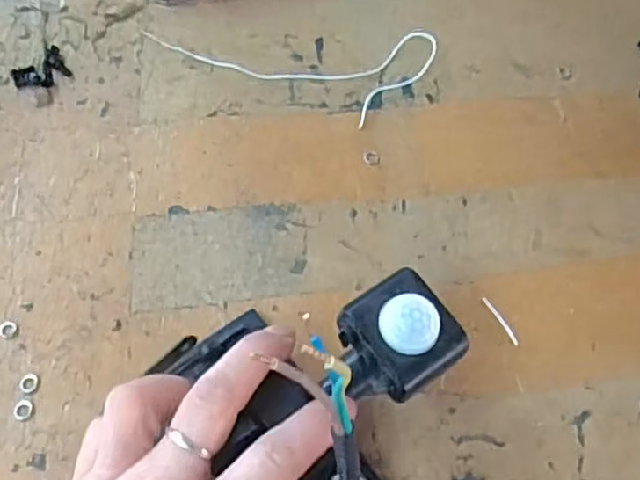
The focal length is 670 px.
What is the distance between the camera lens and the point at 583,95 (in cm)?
39.6

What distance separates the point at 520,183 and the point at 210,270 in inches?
6.67

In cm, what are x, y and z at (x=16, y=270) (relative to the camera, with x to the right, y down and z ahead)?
(-14.8, 1.5, 32.3)

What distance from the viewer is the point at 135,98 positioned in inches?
14.83

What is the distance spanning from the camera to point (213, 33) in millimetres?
401

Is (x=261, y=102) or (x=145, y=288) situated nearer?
(x=145, y=288)

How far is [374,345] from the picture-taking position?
257mm

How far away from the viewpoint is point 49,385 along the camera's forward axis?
0.974 feet

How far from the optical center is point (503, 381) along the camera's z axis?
31.1 centimetres

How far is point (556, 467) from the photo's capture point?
0.967 ft

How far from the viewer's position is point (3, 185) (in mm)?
343

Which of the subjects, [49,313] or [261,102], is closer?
[49,313]

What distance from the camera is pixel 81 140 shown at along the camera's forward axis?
0.361m

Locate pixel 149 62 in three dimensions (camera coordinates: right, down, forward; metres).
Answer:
(-0.100, -0.103, 0.389)

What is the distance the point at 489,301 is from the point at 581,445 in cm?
7.5

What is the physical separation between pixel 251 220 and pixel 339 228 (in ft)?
0.148

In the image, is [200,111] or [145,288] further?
[200,111]

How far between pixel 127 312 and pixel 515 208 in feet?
0.665

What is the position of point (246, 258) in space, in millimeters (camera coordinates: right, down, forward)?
(-36, 9, 331)

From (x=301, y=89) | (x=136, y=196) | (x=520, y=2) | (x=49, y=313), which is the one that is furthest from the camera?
(x=520, y=2)

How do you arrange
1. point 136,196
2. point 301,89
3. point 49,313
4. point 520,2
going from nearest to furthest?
1. point 49,313
2. point 136,196
3. point 301,89
4. point 520,2

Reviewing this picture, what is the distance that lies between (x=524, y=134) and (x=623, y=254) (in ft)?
0.276

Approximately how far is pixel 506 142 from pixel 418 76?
0.064 meters
